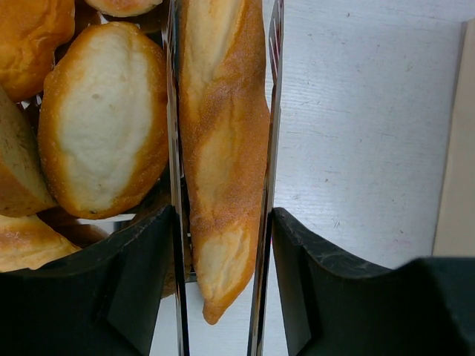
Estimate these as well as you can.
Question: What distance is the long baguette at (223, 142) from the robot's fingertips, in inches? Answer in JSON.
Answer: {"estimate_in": 2.5}

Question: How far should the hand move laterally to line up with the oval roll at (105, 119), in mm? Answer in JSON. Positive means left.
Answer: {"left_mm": 75}

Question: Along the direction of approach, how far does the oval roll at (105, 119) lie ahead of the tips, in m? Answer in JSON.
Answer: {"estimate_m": 0.062}

